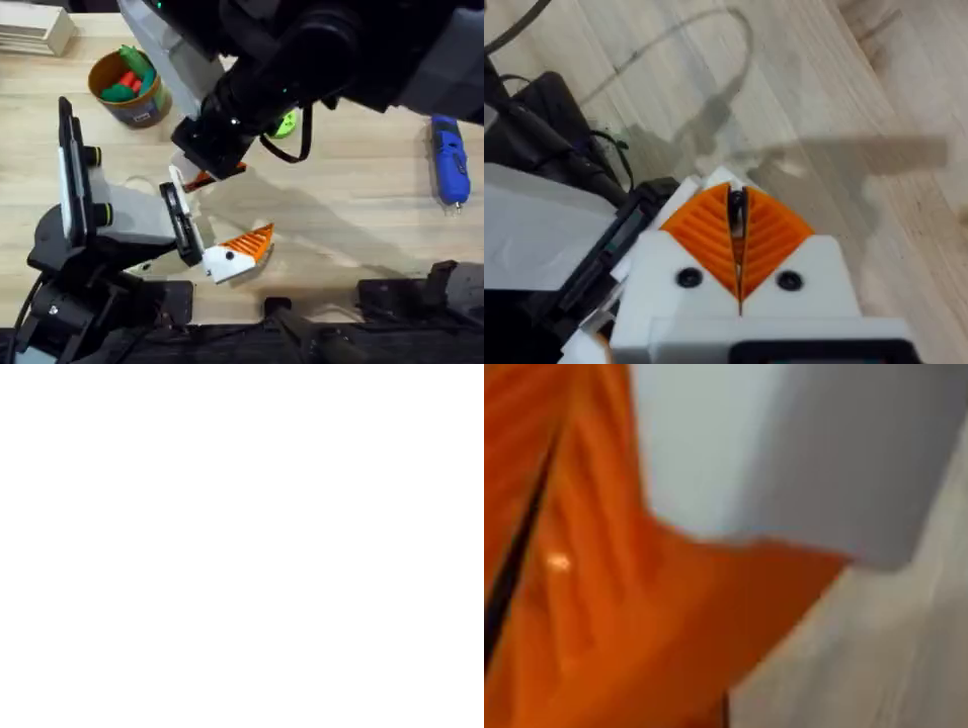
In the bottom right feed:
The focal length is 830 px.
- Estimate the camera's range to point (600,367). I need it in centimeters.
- 12.1 centimeters
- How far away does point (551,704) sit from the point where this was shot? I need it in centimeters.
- 11.8 centimeters
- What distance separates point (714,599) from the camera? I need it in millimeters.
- 104 millimeters
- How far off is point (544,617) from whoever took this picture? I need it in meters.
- 0.123 meters
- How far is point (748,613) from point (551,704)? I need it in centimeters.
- 3.2 centimeters
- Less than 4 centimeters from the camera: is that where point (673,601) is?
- no
